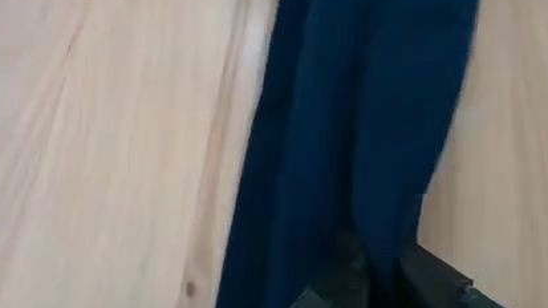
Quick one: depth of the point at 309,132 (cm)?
I'd say 13.0cm.

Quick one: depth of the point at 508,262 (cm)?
I'd say 11.6cm.

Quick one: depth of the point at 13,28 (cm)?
I'd say 15.1cm.

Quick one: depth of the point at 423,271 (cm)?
I'd say 7.6cm.

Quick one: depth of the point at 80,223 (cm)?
I'd say 12.7cm.

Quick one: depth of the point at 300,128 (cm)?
I'd say 13.1cm.

